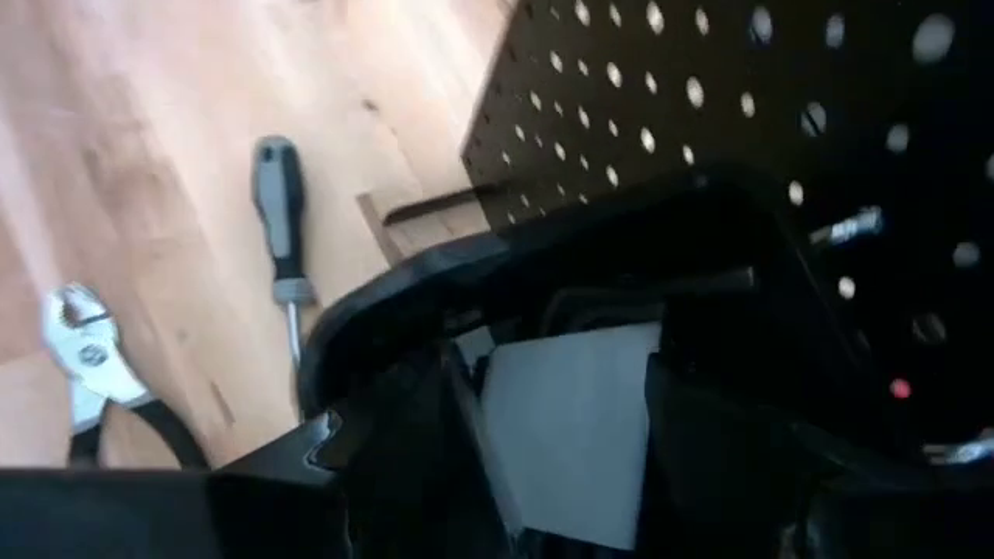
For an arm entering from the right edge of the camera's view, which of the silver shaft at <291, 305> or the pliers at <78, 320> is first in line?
the silver shaft

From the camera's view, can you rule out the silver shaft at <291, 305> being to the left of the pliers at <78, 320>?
yes

